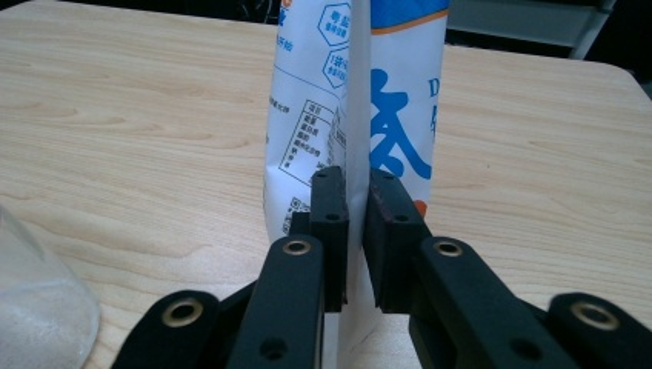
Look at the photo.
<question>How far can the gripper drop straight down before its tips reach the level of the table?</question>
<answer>8.4 cm</answer>
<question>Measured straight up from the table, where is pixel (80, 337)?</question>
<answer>0.0 cm</answer>
